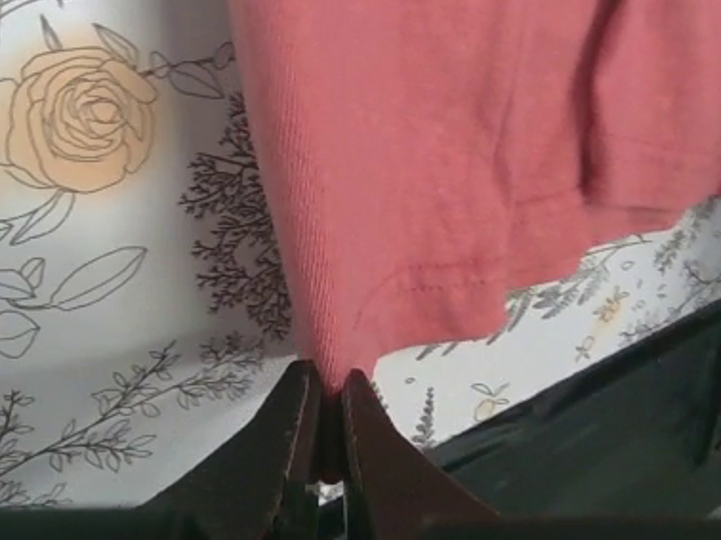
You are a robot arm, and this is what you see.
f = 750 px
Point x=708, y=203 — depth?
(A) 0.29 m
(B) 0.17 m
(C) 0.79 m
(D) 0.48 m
(A) 0.29 m
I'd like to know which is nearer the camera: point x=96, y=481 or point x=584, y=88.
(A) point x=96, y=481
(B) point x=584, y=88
(A) point x=96, y=481
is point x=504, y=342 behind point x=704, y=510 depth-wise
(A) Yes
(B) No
(B) No
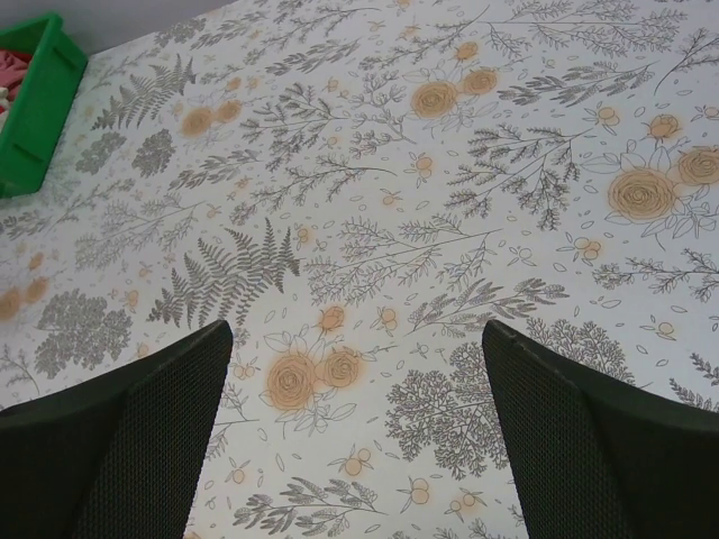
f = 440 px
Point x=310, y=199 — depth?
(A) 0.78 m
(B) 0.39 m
(B) 0.39 m
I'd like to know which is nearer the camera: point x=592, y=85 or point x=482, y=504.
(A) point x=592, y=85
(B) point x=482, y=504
(B) point x=482, y=504
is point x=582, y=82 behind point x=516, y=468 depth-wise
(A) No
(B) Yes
(B) Yes
